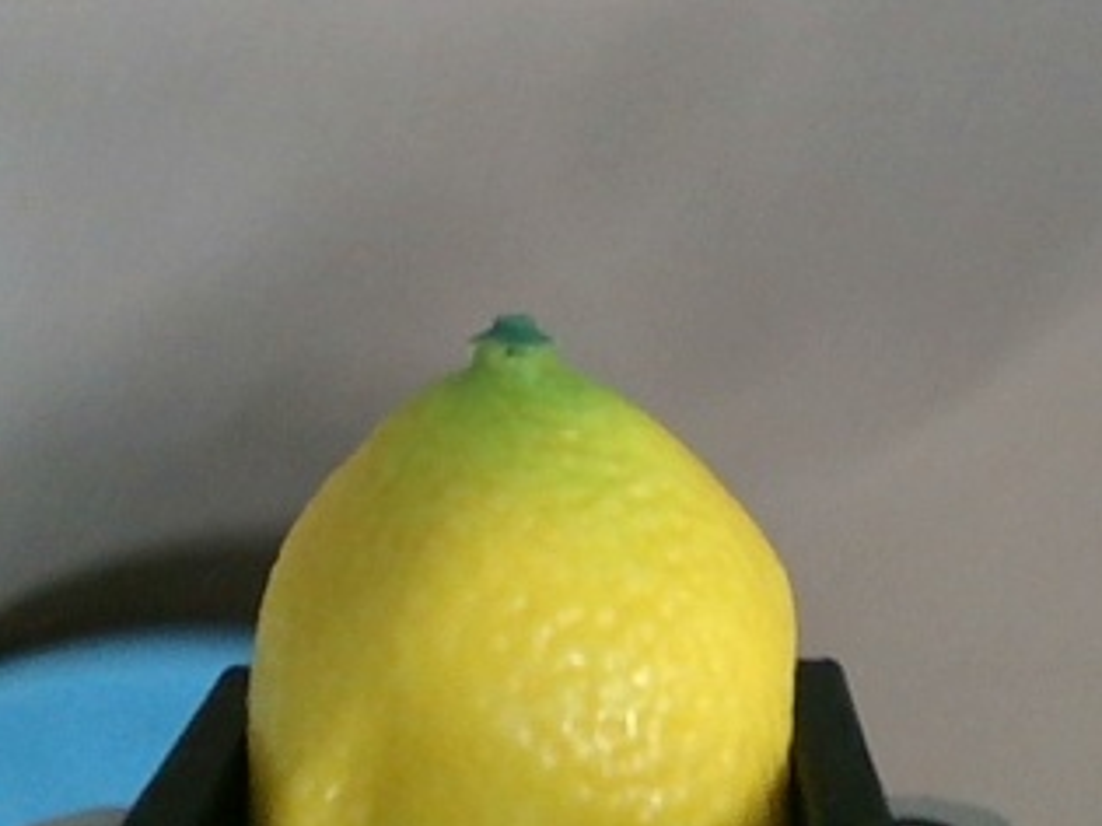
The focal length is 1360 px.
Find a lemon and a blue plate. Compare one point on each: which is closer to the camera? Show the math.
Lemon: pixel (530, 635), depth ≈ 12.0 cm
Blue plate: pixel (40, 740), depth ≈ 25.8 cm
Comparison: 12.0 < 25.8
Closer to the camera: lemon
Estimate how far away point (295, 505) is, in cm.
26.3
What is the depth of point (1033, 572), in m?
0.28
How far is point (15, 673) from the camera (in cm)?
25.4
